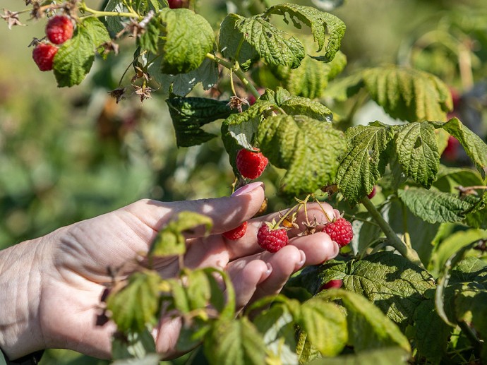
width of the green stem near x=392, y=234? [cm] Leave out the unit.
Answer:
0.6
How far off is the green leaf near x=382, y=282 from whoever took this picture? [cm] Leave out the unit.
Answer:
51.1
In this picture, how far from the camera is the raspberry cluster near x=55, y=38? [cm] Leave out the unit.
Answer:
45.7
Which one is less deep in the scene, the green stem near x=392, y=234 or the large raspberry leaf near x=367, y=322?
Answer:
large raspberry leaf
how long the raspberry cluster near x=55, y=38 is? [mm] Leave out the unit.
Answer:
33
